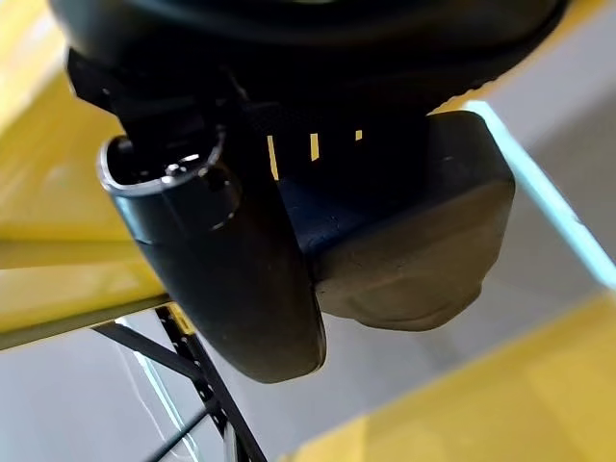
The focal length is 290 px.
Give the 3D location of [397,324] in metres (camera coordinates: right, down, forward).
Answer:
(0.032, 0.030, 0.104)

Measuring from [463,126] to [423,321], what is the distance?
64 mm

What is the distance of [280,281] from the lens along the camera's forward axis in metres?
0.066

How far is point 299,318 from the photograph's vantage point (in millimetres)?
74

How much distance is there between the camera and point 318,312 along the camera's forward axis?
0.080 meters

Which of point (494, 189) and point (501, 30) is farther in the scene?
point (494, 189)

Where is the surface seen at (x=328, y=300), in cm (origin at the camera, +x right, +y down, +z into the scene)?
(0.6, 1.7, 8.4)

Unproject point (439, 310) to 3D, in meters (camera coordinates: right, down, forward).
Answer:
(0.045, 0.024, 0.099)

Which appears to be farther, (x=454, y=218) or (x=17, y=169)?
(x=17, y=169)

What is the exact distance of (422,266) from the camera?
0.081m

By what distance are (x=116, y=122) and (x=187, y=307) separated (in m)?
0.110

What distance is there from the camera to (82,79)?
0.163 ft

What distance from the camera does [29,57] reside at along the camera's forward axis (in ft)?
0.461

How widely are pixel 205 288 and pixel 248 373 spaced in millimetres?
37

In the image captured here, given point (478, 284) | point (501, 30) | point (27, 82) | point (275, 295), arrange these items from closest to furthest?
point (501, 30)
point (275, 295)
point (478, 284)
point (27, 82)

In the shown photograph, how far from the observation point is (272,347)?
3.00 inches

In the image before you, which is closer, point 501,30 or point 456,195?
point 501,30

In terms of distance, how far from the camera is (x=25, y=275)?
16.5 cm

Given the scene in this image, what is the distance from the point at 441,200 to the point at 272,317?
0.163 feet

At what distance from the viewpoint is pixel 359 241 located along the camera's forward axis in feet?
0.239

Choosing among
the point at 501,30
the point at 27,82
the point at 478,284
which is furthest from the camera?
the point at 27,82

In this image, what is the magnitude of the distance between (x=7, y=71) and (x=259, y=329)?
189 mm

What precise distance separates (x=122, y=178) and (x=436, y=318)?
101 millimetres
